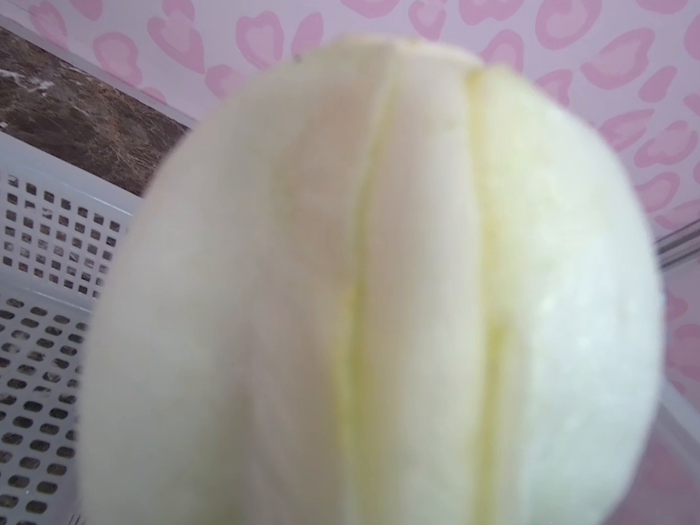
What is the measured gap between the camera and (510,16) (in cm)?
35.9

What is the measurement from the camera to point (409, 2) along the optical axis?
0.355 metres

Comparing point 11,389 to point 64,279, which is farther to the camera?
point 64,279

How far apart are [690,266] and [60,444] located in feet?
2.531

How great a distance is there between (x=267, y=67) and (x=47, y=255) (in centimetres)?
29.5

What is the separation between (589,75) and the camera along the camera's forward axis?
395 mm

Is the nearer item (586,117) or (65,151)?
(65,151)

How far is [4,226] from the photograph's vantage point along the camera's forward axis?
23.6 cm

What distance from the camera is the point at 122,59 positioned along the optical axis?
0.415 meters

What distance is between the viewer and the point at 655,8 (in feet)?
1.133

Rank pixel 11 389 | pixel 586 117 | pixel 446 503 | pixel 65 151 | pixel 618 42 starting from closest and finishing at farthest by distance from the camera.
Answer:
1. pixel 446 503
2. pixel 11 389
3. pixel 65 151
4. pixel 618 42
5. pixel 586 117

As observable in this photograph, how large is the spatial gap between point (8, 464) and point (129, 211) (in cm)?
16.4

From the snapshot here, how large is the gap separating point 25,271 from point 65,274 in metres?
0.030

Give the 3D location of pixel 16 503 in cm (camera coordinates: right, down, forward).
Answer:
(-20.6, 13.8, 21.9)

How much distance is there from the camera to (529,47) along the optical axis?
14.88 inches

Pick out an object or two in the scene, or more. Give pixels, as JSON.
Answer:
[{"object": "cabbage", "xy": [372, 310]}]

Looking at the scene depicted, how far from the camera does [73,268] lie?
0.260m

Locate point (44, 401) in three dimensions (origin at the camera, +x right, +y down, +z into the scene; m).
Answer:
(-0.211, 0.089, 0.242)
